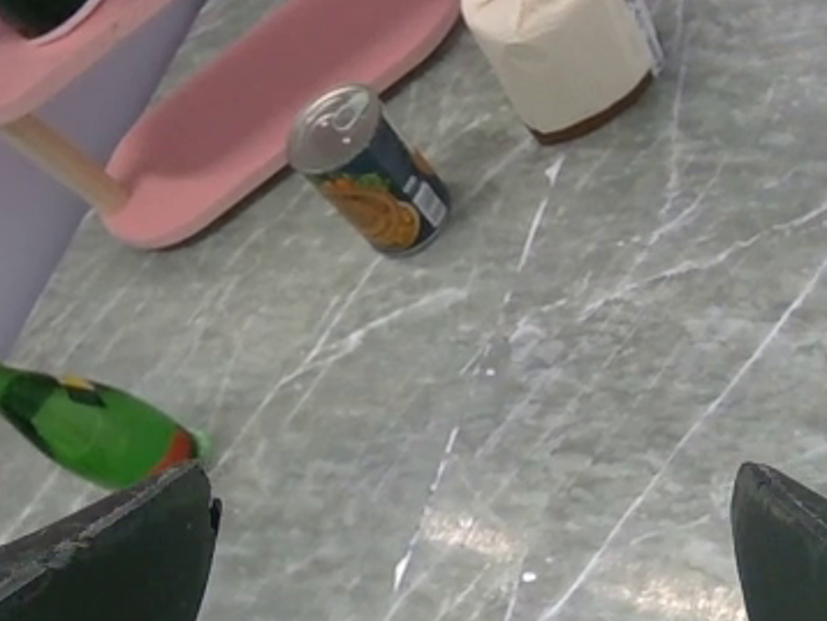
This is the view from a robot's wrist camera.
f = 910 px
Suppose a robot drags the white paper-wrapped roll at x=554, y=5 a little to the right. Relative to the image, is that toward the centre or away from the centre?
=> away from the centre
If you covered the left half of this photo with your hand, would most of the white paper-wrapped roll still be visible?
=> yes
